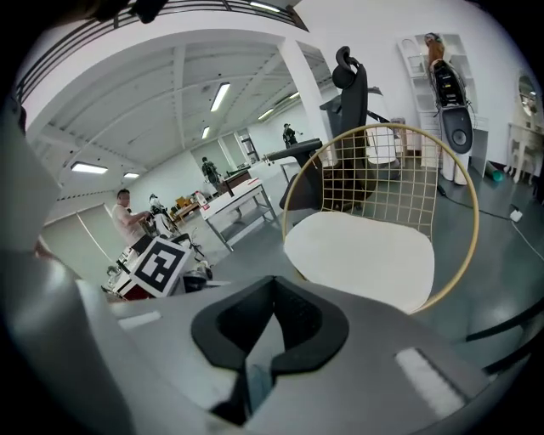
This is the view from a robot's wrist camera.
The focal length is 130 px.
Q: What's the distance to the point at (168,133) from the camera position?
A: 2804 millimeters
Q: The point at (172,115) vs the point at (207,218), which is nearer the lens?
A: the point at (207,218)
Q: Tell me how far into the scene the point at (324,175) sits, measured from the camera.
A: 463 millimeters
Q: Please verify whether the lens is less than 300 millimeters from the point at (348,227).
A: no
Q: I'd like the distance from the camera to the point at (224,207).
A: 1119 millimeters
